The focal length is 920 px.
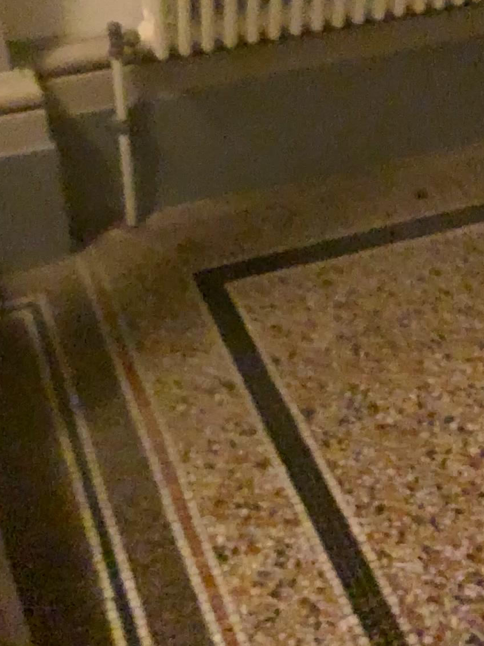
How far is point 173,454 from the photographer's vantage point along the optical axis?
1613 millimetres

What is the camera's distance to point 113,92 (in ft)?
5.96

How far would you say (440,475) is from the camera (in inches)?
62.8

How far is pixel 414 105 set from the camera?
2137 mm

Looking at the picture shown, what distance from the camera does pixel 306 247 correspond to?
199 cm

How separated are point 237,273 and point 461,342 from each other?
0.47 metres

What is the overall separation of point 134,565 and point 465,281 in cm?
91

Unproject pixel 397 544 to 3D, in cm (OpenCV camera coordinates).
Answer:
(25, 35, 150)

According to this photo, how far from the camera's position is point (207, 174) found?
2041 mm

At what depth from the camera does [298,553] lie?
1.48 m

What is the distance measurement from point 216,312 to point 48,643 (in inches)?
28.3

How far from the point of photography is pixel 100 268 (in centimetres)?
193

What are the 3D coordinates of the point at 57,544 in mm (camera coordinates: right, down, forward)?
(-289, 345, 1483)

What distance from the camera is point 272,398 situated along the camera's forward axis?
5.60 ft

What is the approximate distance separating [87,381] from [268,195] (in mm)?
651

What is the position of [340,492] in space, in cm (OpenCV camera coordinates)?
(17, 28, 157)
